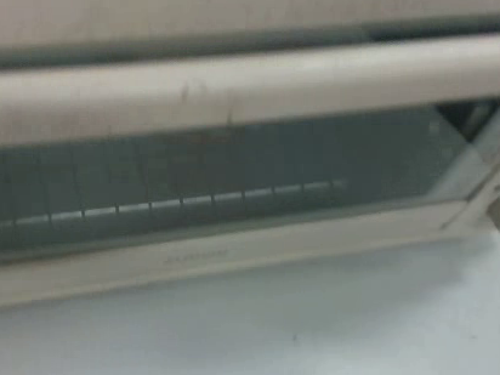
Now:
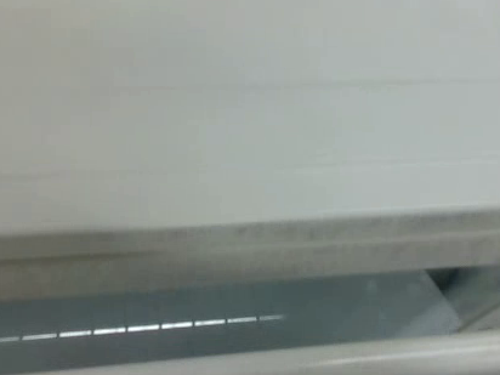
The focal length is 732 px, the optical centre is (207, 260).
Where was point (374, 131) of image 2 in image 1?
out of view
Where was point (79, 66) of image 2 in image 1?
out of view
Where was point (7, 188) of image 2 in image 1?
out of view
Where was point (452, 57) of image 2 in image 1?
out of view
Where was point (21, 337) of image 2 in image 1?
[107, 209]
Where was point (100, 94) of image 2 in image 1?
out of view
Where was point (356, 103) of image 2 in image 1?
out of view
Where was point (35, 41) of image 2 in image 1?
out of view
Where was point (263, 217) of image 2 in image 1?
out of view
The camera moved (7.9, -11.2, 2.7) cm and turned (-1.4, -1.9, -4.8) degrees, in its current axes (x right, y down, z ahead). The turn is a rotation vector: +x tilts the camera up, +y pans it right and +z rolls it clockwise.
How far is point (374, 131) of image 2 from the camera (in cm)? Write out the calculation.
In image 1: out of view, so can't triangulate
Estimated depth ≈ 27.5 cm
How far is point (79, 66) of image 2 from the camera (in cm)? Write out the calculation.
In image 1: out of view, so can't triangulate
Estimated depth ≈ 26.1 cm
